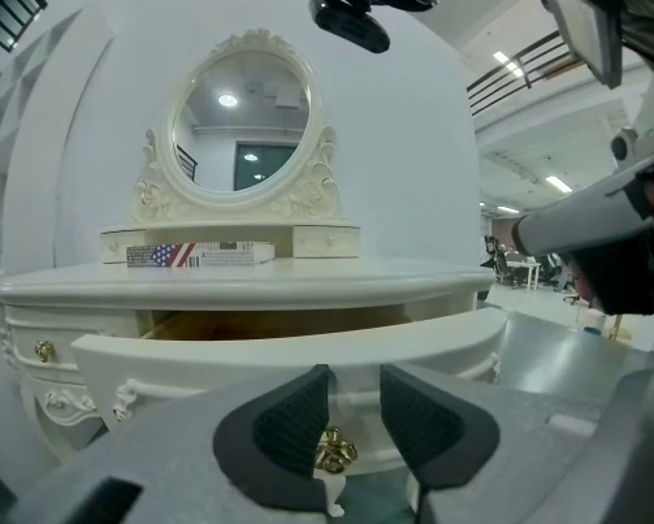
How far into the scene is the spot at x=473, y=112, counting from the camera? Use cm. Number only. 251.0
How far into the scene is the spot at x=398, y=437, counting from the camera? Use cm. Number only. 7.9
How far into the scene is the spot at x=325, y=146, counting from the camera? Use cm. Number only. 58.4
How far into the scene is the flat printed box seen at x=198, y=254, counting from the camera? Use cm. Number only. 28.7
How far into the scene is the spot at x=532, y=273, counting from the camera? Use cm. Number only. 338.4
